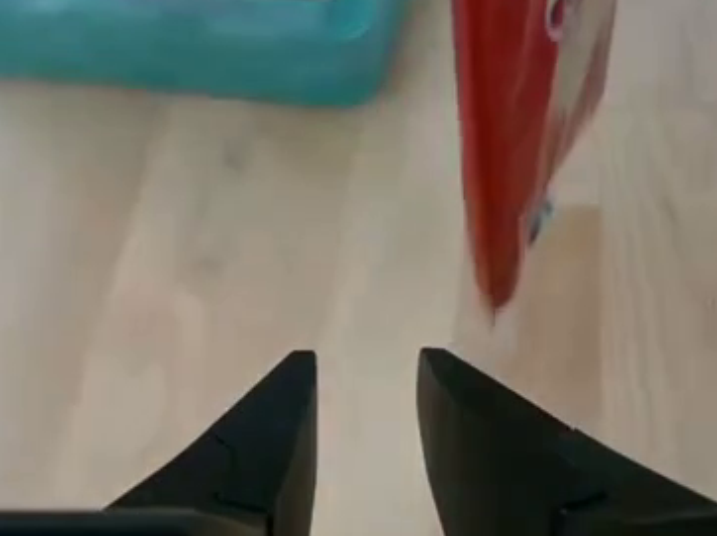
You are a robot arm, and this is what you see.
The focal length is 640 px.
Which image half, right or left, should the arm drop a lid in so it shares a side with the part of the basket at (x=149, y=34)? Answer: Left.
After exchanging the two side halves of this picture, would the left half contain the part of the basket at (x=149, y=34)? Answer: No.
